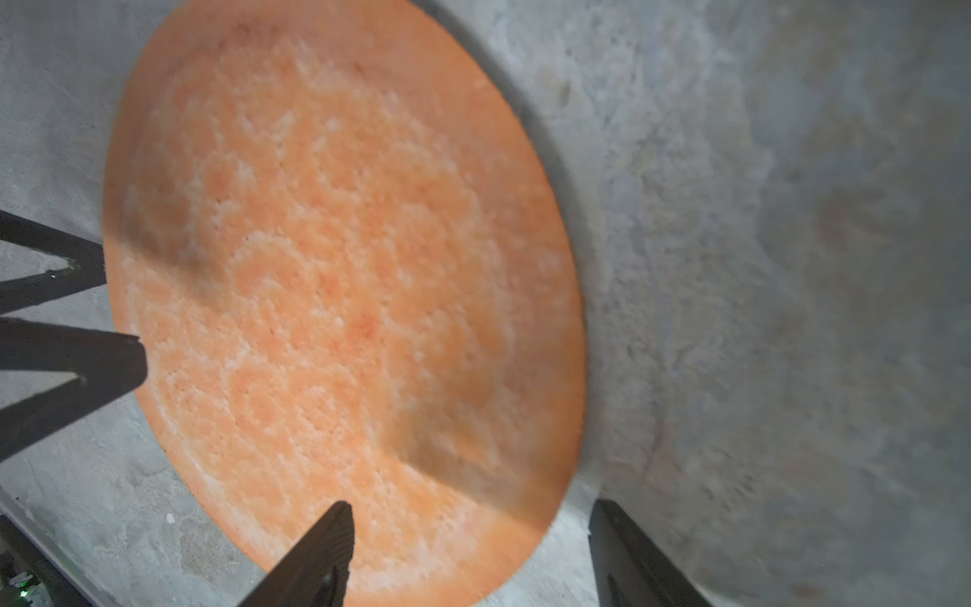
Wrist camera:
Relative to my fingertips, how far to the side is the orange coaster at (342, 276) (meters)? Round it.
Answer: left by 0.04 m
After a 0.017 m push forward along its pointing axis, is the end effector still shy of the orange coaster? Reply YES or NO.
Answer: YES
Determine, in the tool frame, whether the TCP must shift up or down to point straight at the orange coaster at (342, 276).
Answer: up
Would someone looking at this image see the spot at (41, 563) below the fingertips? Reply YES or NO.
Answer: YES
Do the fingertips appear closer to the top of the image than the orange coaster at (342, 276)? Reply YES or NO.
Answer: NO
